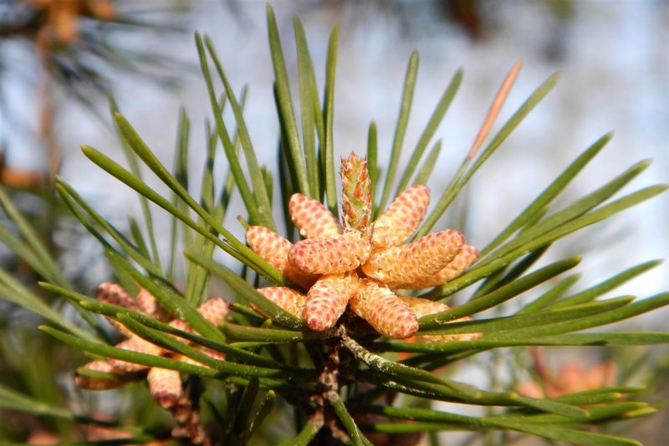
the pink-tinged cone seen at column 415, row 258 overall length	12 mm.
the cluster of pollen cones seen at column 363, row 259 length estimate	25 mm.
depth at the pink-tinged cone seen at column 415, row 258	112 mm.
